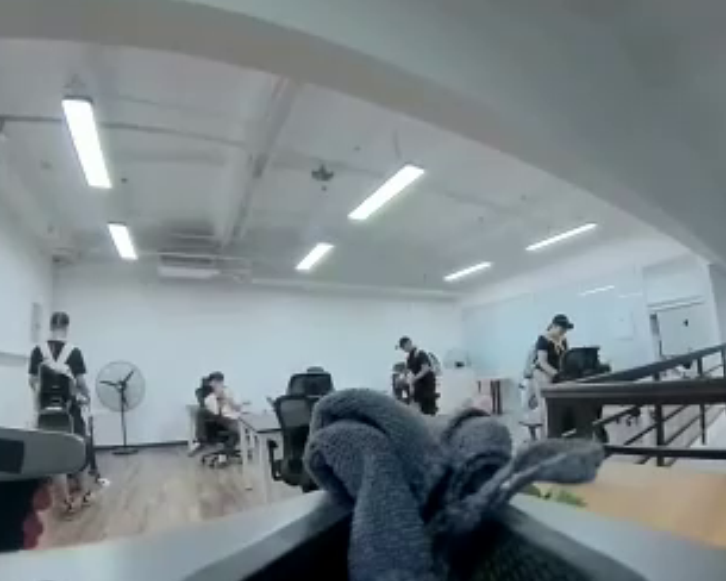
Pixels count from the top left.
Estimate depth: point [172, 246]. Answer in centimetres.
Roughly 544 centimeters.

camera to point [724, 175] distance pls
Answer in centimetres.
It's about 324 centimeters away.

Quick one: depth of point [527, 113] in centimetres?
I'd estimate 142 centimeters.

